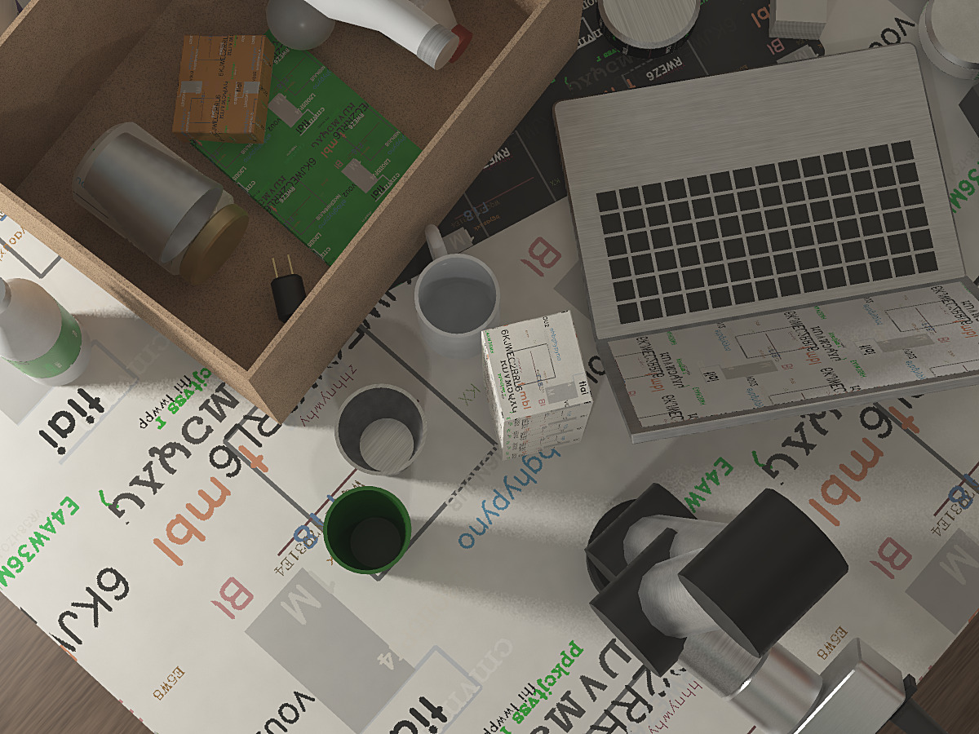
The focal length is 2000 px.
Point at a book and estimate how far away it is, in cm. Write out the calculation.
Pixel: (316, 155)
Endpoints: (254, 199), (350, 89)
Size in the image = √((350 - 254)² + (199 - 89)²) = 146 px
Actual size ≈ 12.1 cm
Distance from the camera = focal length · actual size / size in the image = 2000 · 12.1 / 146 = 165.8 cm
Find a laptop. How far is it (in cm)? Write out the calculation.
Pixel: (768, 242)
Endpoints: (582, 274), (952, 210)
Size in the image = √((952 - 582)² + (274 - 210)²) = 375 px
Actual size ≈ 30.8 cm
Distance from the camera = focal length · actual size / size in the image = 2000 · 30.8 / 375 = 164.3 cm
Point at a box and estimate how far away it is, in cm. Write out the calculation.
Pixel: (223, 88)
Endpoints: (217, 141), (229, 35)
Size in the image = √((229 - 217)² + (141 - 35)²) = 107 px
Actual size ≈ 8.9 cm
Distance from the camera = focal length · actual size / size in the image = 2000 · 8.9 / 107 = 166.4 cm
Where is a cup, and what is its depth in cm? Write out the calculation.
Pixel: (152, 196)
Endpoints: (123, 227), (175, 159)
Size in the image = √((175 - 123)² + (227 - 159)²) = 86 px
Actual size ≈ 6.5 cm
Distance from the camera = focal length · actual size / size in the image = 2000 · 6.5 / 86 = 151.2 cm
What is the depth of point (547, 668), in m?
1.593
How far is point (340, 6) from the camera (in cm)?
149.7
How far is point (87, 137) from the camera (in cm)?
166.2
